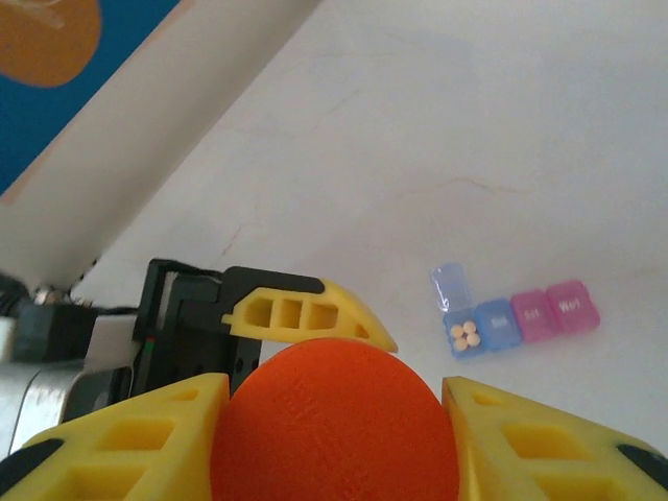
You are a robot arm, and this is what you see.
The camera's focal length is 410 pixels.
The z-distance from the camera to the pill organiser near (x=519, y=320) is 330 millimetres.
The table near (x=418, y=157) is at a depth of 471 millimetres.
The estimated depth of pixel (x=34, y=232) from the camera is 604 millimetres.
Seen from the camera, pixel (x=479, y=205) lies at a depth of 414 millimetres.
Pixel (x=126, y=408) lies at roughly 75 millimetres from the camera.
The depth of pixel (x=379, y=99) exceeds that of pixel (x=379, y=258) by 103 millimetres.
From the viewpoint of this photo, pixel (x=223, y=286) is 154 millimetres away.
